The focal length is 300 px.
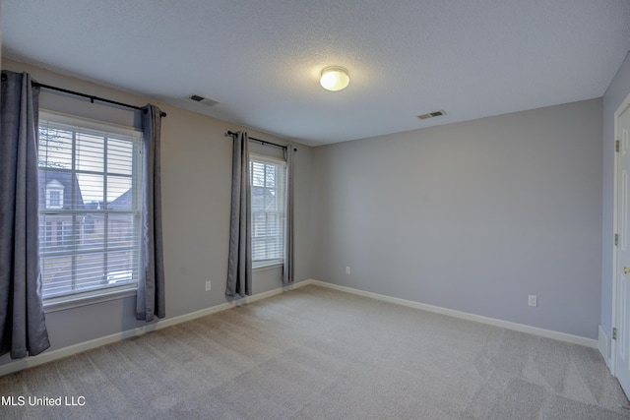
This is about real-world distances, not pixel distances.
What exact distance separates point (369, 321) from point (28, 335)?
3.24 metres

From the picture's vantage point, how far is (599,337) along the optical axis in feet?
9.60

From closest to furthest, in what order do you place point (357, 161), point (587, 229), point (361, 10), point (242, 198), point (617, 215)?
1. point (361, 10)
2. point (617, 215)
3. point (587, 229)
4. point (242, 198)
5. point (357, 161)

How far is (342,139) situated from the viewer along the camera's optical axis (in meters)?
4.84

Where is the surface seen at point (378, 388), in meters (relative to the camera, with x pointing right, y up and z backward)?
(0.49, -1.37, -2.32)

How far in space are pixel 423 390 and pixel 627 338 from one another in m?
1.53

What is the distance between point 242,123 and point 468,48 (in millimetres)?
2841

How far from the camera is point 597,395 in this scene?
2.22 m

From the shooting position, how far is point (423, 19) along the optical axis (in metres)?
1.88

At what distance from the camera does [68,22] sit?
1.97 metres

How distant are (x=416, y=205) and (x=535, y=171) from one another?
139 cm

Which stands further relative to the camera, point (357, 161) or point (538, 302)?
point (357, 161)

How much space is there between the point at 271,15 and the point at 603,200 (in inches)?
135

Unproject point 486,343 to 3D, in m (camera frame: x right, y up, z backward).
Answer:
(1.75, -1.37, -3.08)

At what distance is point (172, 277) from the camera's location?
11.5ft

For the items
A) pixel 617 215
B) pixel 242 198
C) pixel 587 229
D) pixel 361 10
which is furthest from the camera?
pixel 242 198

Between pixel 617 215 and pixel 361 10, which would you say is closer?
pixel 361 10

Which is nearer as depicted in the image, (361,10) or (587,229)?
(361,10)

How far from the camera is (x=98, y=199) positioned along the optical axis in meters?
2.92

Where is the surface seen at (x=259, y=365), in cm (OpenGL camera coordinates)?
(-48, -135, -262)

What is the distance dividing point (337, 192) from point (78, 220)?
11.4ft

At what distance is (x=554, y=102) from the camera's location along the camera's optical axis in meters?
3.16

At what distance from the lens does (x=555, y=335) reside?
3.21m
